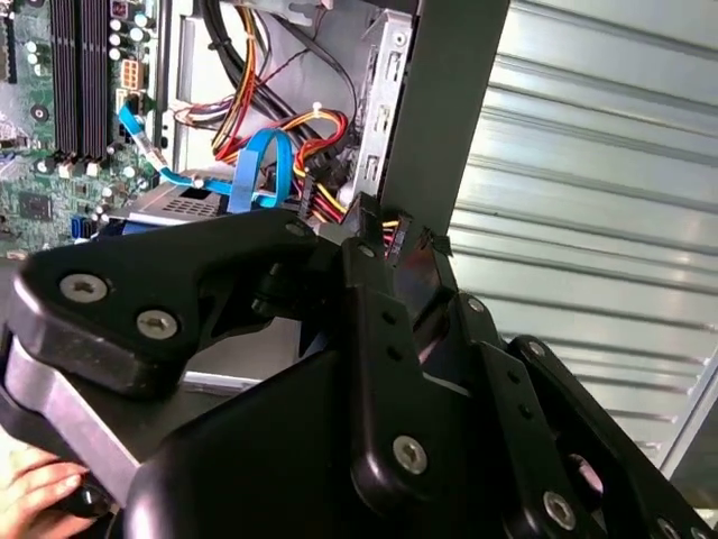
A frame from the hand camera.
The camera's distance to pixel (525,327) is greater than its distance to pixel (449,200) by 239 millimetres.
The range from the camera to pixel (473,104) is 196 millimetres.
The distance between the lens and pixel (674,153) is 394 millimetres.
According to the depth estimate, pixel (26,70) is 315 millimetres from the camera.
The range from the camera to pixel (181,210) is 250 millimetres.
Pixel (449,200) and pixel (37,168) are 320 millimetres apart.
